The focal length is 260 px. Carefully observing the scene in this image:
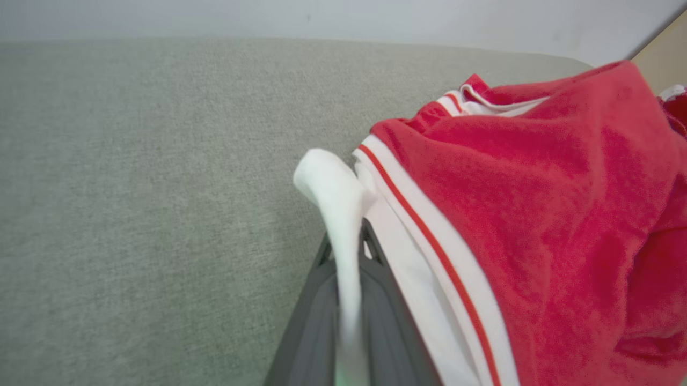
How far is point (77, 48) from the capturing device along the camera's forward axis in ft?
0.60

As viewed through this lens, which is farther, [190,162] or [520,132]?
[190,162]

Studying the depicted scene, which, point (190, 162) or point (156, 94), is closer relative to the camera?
point (190, 162)

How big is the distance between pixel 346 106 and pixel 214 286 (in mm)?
148

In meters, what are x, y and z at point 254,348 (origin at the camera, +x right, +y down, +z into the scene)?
(-0.036, 0.059, 0.105)

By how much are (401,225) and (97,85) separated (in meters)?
0.21

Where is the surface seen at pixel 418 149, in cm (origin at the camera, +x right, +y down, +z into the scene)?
(3.6, -2.7, 12.9)

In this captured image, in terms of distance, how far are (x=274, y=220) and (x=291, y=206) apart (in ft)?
0.04

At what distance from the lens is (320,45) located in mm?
246

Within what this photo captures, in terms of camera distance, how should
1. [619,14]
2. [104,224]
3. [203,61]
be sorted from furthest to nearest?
[619,14] → [203,61] → [104,224]

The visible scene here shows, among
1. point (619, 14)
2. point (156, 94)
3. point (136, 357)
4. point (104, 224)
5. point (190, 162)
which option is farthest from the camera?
point (619, 14)

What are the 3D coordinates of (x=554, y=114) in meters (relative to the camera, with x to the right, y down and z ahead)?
(0.097, -0.041, 0.117)

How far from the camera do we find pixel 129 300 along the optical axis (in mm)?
104

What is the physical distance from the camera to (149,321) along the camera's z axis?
10.2cm

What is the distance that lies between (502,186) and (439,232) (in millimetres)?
32

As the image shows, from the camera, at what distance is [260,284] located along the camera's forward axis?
0.12 metres

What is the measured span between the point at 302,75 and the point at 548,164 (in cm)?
17.7

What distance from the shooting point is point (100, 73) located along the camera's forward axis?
0.17 m

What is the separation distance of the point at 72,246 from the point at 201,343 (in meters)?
0.07

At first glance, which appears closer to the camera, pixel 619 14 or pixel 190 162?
pixel 190 162

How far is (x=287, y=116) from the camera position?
0.579 feet

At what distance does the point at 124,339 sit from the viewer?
0.10m

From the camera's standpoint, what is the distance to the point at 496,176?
11.0cm
